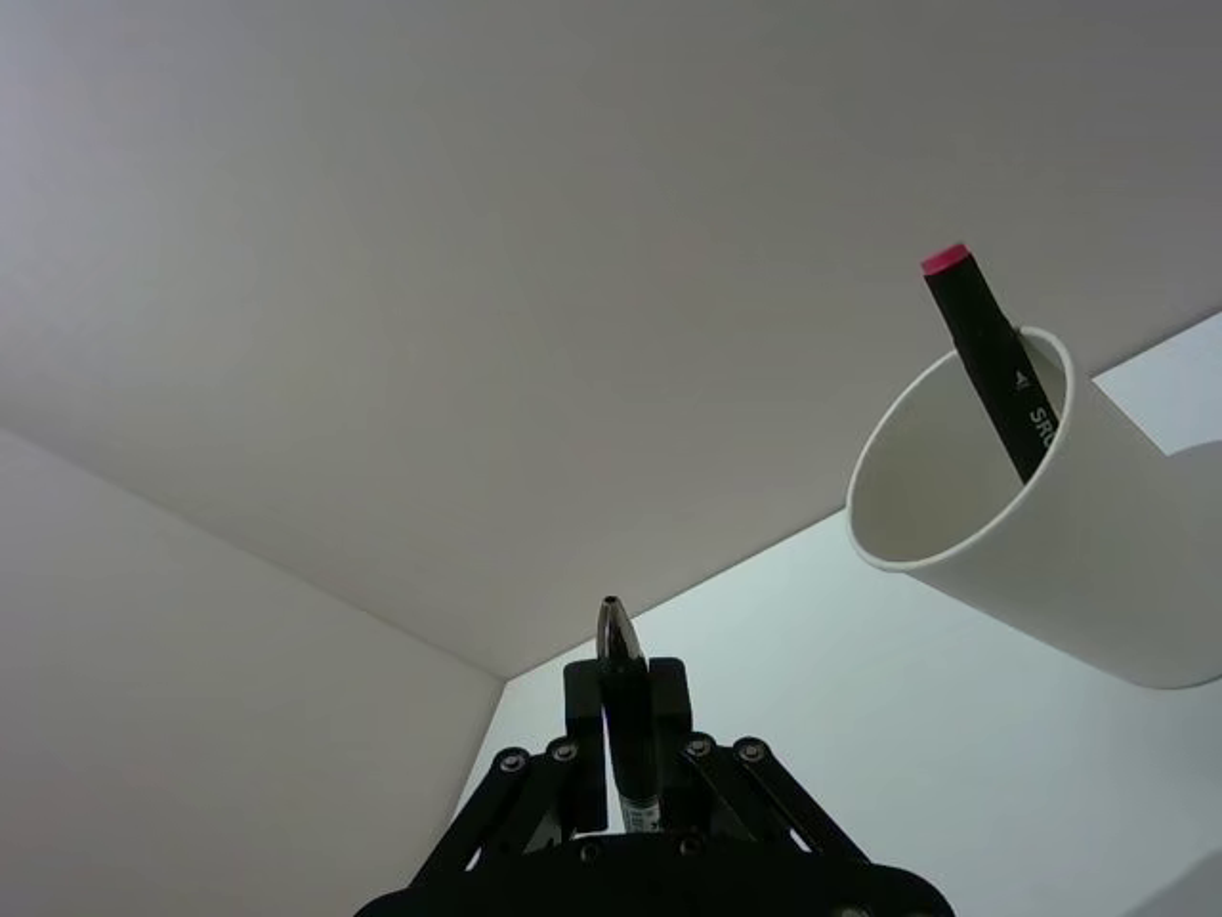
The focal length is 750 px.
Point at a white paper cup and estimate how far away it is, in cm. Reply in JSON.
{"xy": [1089, 558], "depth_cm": 20.9}
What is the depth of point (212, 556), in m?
0.757
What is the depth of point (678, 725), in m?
0.151
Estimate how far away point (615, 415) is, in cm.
48.4
